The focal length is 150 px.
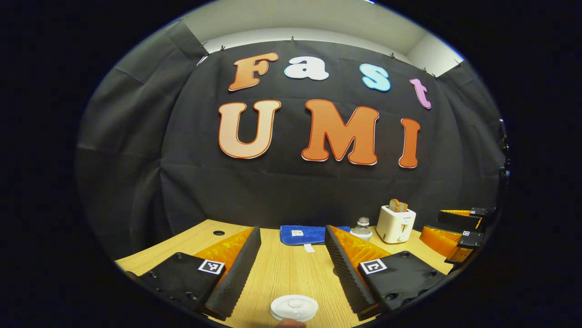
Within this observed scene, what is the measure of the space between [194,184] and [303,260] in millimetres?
652

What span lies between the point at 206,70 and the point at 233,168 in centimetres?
75.6

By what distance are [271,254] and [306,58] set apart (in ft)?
3.63

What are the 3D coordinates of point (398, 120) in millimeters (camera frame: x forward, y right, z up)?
(579, 576, 277)

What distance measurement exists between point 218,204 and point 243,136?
41.5cm

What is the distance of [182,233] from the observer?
44.3 centimetres

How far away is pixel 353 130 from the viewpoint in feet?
1.97

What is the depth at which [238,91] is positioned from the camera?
0.64 metres

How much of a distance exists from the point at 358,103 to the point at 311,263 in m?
0.83

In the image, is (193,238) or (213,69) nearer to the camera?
(193,238)

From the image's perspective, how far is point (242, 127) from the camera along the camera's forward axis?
64.9 cm

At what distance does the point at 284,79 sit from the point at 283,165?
50.6cm

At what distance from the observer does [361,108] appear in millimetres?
596

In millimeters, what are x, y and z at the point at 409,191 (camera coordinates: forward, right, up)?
(593, 654, -154)

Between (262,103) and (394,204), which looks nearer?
(394,204)

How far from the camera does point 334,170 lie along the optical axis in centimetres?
62.9

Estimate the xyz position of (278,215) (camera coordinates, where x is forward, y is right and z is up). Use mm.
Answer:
(671, -59, -269)

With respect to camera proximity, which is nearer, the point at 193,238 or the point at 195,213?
the point at 193,238

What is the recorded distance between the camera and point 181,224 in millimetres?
609

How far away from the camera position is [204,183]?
655 millimetres

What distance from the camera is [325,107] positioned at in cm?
60.9
